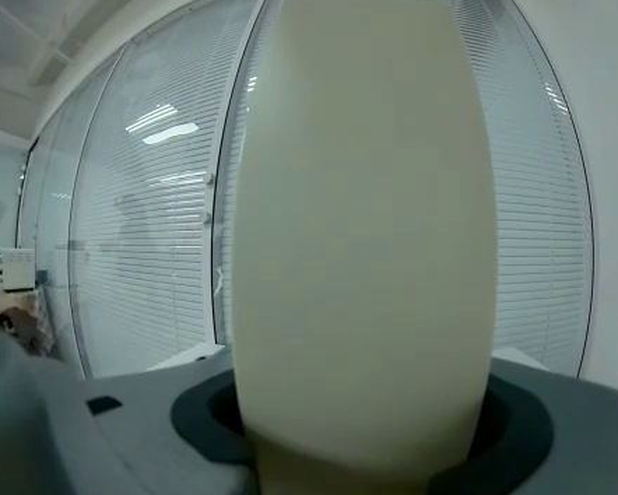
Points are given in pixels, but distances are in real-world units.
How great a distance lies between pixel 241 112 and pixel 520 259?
0.855 metres

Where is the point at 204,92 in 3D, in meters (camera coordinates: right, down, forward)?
(-0.378, -0.517, 0.611)

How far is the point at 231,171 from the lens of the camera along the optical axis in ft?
1.859

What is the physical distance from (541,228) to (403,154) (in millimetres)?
587

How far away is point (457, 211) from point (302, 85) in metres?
0.079

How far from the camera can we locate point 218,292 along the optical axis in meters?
0.563

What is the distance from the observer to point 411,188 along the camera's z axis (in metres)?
0.065

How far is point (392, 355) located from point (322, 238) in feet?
0.161

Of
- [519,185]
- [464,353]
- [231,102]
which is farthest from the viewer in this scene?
[231,102]

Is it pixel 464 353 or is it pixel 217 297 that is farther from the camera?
pixel 217 297

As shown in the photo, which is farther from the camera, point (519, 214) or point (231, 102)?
point (231, 102)

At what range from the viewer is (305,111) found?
0.074 m

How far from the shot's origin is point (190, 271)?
595 millimetres

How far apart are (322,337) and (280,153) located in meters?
0.067

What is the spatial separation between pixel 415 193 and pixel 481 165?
0.031m

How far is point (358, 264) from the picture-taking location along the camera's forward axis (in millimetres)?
69

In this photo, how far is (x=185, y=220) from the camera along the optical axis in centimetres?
60.4

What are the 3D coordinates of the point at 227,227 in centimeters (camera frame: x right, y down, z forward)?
(-22.0, -5.3, 56.5)

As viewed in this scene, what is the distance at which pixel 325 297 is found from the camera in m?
0.071

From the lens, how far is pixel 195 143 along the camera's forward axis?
0.604 meters

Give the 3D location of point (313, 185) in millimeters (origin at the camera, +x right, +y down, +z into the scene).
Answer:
(1, -22, 72)

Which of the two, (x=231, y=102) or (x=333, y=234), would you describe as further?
(x=231, y=102)

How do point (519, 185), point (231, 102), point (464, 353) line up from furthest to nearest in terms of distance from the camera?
point (231, 102)
point (519, 185)
point (464, 353)
